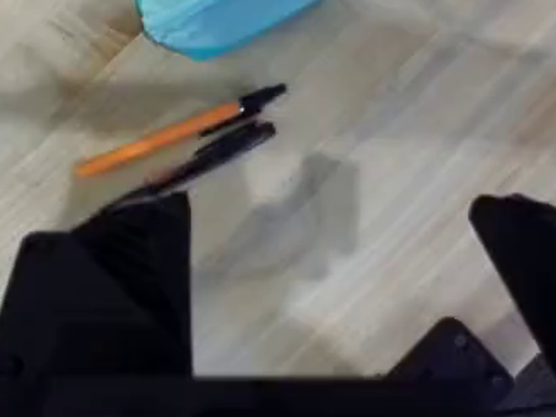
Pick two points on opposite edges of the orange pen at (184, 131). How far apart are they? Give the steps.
Physical span ≈ 14.5 cm
Endpoints: (79, 174), (284, 91)
Apparent span = √((284 - 79)² + (174 - 91)²) = 221 px
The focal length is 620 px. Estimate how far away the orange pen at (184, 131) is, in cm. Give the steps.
Distance from the camera = focal length · physical span / apparent span = 620 · 14.5 / 221 = 40.7 cm
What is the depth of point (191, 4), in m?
0.33
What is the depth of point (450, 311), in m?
0.43
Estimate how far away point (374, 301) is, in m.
0.43
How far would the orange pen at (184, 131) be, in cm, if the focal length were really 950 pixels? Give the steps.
Distance from the camera = focal length · physical span / apparent span = 950 · 14.5 / 221 = 62.3 cm
